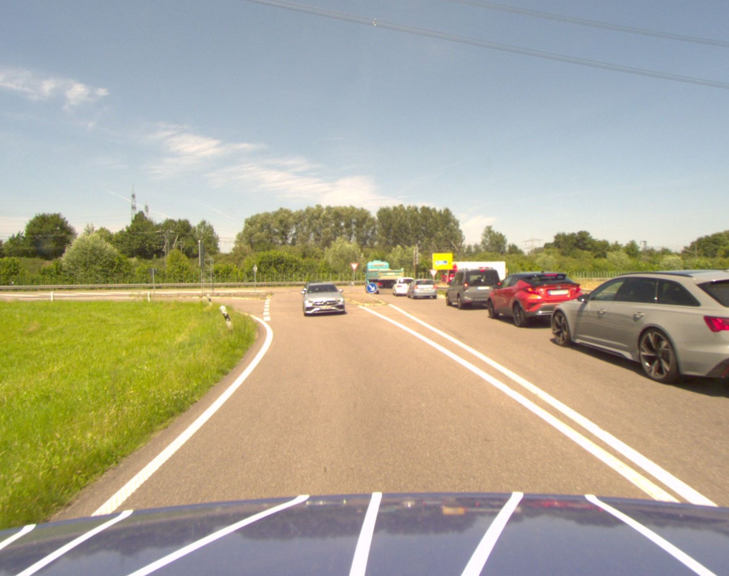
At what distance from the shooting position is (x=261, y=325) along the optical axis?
15.7 meters

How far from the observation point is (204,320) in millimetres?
20268

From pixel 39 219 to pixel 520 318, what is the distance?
95.0 metres

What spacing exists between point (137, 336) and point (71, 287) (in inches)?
1841

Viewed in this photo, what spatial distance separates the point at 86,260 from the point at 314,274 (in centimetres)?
2987

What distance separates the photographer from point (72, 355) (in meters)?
12.9

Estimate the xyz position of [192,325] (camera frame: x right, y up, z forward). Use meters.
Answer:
(-7.73, -1.71, 18.99)

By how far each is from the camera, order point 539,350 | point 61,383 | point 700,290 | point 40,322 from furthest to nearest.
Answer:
point 40,322 > point 61,383 > point 539,350 > point 700,290

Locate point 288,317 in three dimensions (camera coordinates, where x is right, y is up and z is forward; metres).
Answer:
(-3.44, -1.34, 19.25)

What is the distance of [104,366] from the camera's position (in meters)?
11.0

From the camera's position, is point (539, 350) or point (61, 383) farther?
point (61, 383)

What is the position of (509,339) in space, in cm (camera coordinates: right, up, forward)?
(368, -130, 1042)

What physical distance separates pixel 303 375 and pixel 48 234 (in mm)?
92504

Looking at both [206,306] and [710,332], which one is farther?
[206,306]

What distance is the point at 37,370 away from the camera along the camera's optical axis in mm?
10484

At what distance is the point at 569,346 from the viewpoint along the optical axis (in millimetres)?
7941

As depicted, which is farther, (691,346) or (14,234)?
(14,234)

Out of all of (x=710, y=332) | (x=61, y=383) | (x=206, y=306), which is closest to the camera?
(x=710, y=332)

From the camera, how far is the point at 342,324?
50.9 ft

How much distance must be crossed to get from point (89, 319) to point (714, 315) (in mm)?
26462

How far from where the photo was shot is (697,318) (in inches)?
193

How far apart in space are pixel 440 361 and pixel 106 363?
8902 millimetres

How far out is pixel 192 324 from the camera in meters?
19.8
